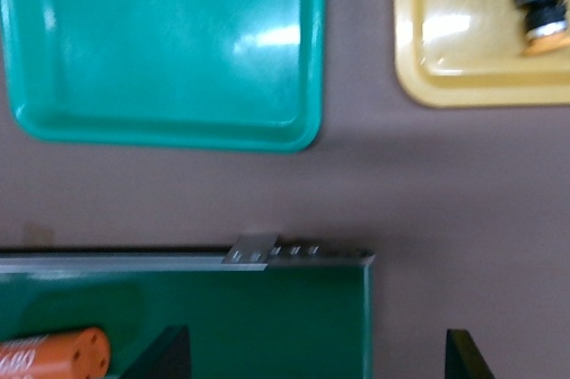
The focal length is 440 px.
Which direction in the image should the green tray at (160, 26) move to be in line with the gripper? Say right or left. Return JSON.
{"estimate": "right"}
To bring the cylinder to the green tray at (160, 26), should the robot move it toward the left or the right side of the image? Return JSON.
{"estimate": "right"}
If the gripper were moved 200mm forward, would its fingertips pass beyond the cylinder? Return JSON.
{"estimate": true}
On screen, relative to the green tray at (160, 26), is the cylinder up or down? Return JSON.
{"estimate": "down"}
